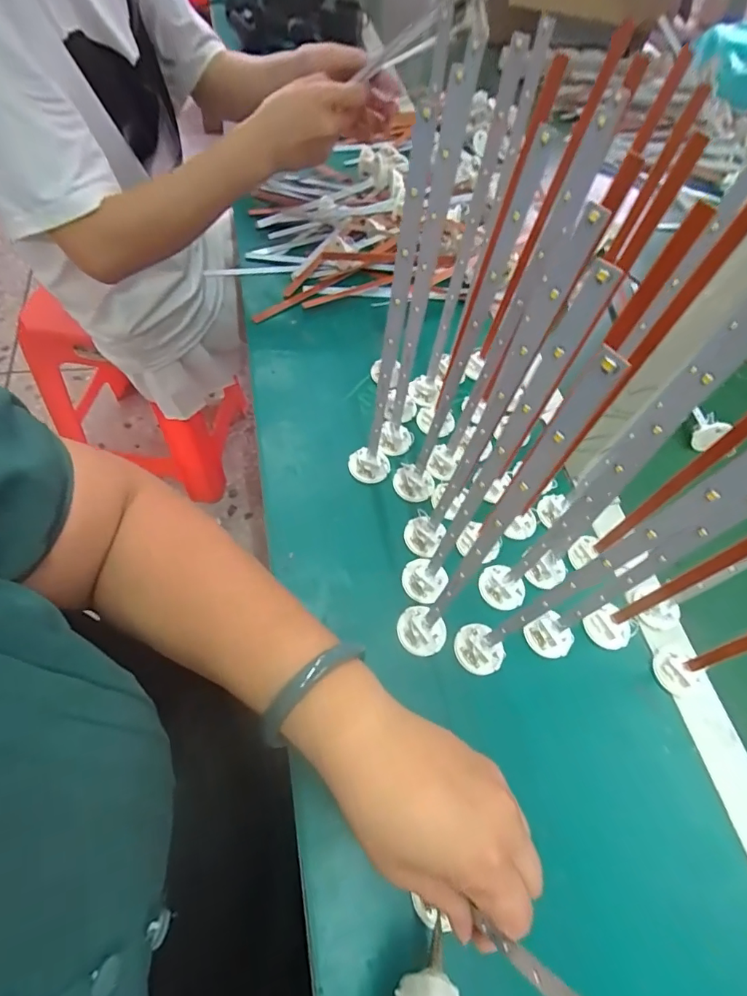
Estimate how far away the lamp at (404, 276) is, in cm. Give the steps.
Edge pixels: (449, 30), (359, 483)
True size ≈ 31.8 cm
Size in pixels = √((449 − 359)² + (483 − 30)²) = 462 px
Focal length ≈ 480 px
Depth = focal length × true size ÷ size in pixels = 480 × 31.8 ÷ 462 = 33.0 cm
